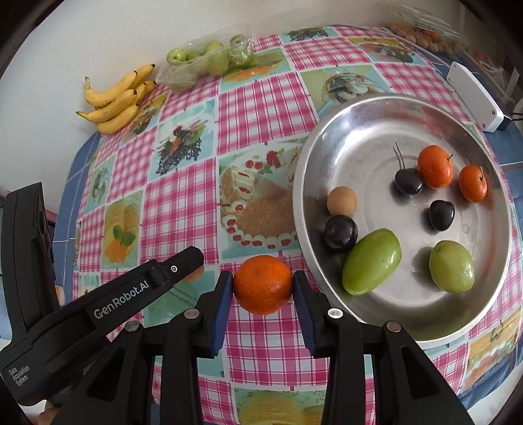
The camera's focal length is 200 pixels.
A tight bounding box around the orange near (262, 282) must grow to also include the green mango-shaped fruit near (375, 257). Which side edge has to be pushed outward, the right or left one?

Right

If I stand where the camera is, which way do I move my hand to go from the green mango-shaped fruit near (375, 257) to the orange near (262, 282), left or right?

Left

